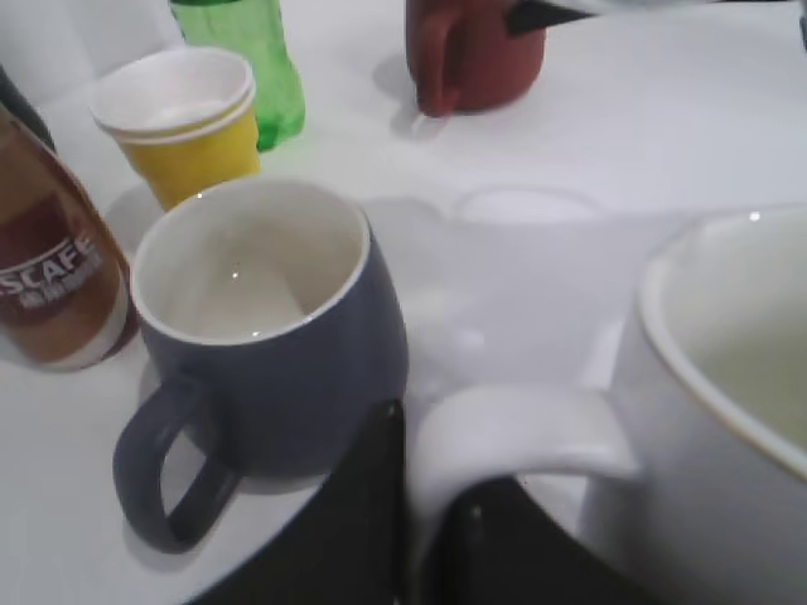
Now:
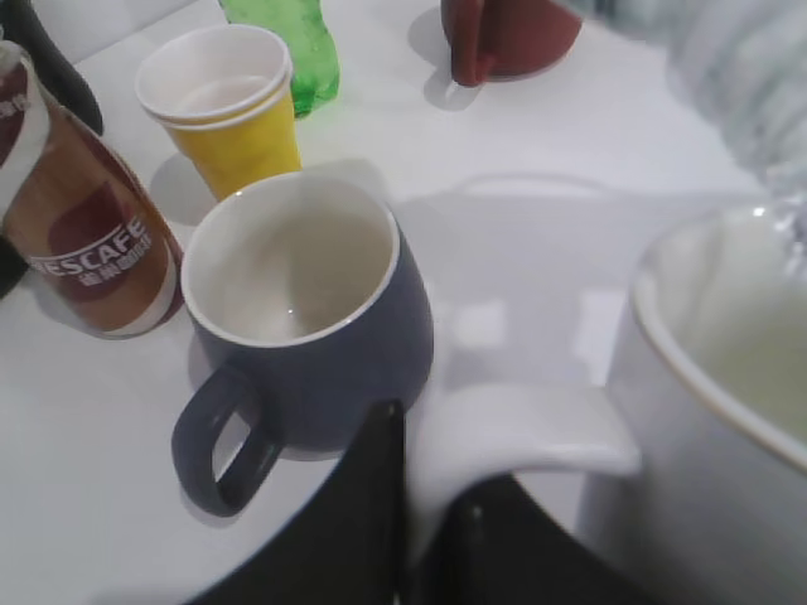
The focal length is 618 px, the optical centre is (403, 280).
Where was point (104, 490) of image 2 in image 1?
[37, 537]
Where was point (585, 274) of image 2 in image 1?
[563, 289]
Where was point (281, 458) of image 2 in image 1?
[241, 491]
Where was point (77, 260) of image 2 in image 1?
[18, 276]
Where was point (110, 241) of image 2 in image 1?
[55, 256]
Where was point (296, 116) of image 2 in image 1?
[259, 148]
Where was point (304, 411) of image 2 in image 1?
[267, 426]
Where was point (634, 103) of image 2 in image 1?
[599, 131]
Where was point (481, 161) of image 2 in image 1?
[450, 187]
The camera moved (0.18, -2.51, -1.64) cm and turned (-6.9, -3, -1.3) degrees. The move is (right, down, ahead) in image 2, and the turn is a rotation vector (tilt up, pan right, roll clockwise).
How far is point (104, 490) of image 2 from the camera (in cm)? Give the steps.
In image 1: (37, 537)
Lens distortion: small
Corrected for the turn = (37, 537) rotated by (6.9, 3, 1.3) degrees = (88, 440)
Shift in y = 440 - 490 = -50 px
Pixels from centre = 440 - 280 = 160 px
Depth = (focal length × move down - pixels from centre × move ahead) / shift = (618 × (-2.51) - 160 × (-1.64)) / (-50) = (-1551.18 - (-262.4)) / (-50) = -1288.78 / (-50) = 25.8 cm
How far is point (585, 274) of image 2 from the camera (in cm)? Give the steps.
In image 1: (563, 289)
Lens distortion: small
Corrected for the turn = (563, 289) rotated by (6.9, 3, 1.3) degrees = (600, 218)
Shift in y = 218 - 274 = -56 px
Pixels from centre = 218 - 280 = -62 px
Depth = (focal length × move down - pixels from centre × move ahead) / shift = (618 × (-2.51) - (-62) × (-1.64)) / (-56) = (-1551.18 - 101.68) / (-56) = -1652.86 / (-56) = 29.5 cm
